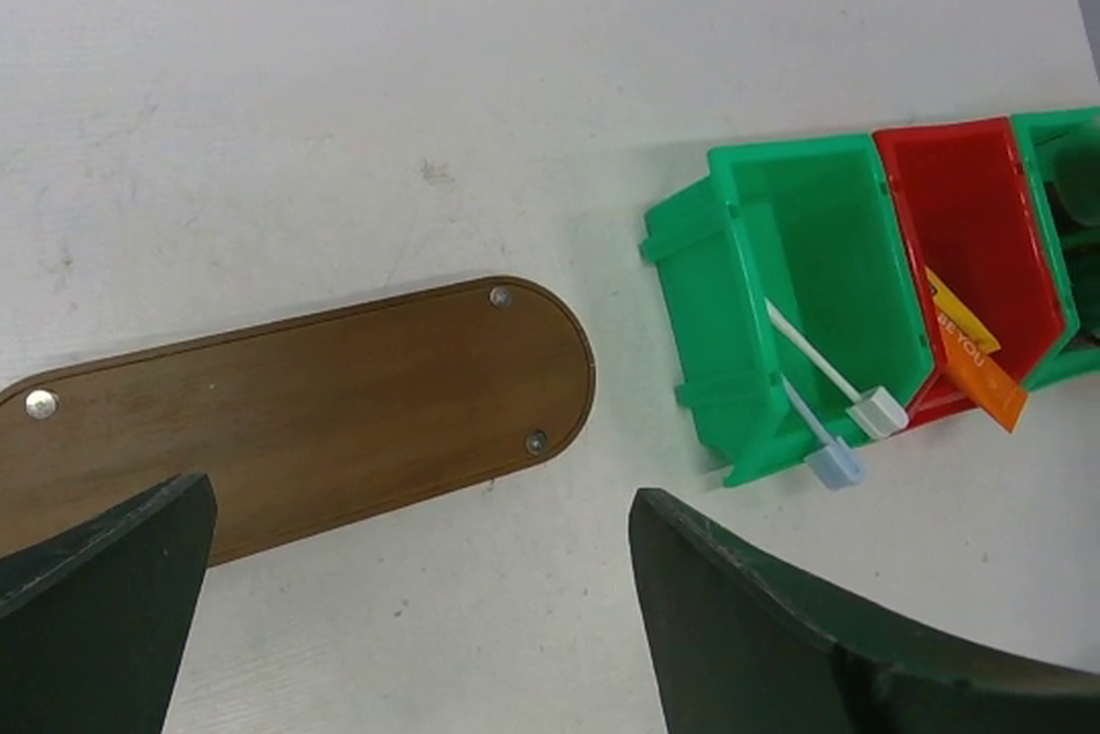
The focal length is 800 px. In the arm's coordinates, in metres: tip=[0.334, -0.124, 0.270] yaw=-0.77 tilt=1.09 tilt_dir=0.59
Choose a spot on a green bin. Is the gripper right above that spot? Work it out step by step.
Green bin: pixel (789, 220)
Spot straight below the gripper: (256, 521)
Gap right in the image ≈ 0.325 m
Gap up in the image ≈ 0.194 m
Image right, in the arm's axes = (cos(yaw), sin(yaw)) = (cos(-0.77), sin(-0.77)) = (0.718, -0.696)
Image up, in the arm's axes = (-sin(yaw), cos(yaw)) = (0.696, 0.718)
Move = gap right * image right + gap up * image up = 0.325 * (0.718, -0.696) + 0.194 * (0.696, 0.718) = (0.368, -0.087) m
Goal = tip + move = (0.334, -0.124) + (0.368, -0.087) = (0.702, -0.211) m
Distance to move = sqrt(0.368^2 + (-0.087)^2) = 0.378 m
Lined up (within 0.02 m)? 0.378 >= 0.02, so no
